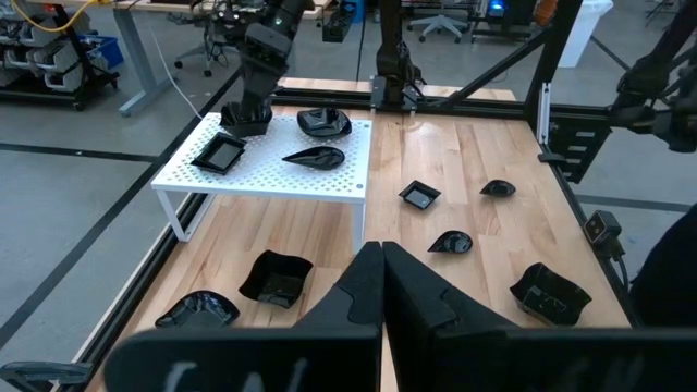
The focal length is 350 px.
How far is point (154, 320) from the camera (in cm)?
49.7
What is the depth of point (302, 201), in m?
0.684
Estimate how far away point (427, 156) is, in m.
0.807
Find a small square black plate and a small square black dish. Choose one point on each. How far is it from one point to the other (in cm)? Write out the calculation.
Small square black plate: at (221, 152), depth ~ 54.4 cm
Small square black dish: at (272, 286), depth ~ 52.3 cm
Gap across the image ~ 21.8 cm
Depth gap = 54.4 - 52.3 = 2.1 cm
Total distance = sqrt(gap across the image**2 + depth gap**2) = sqrt(21.8**2 + 2.1**2) = 21.9 cm
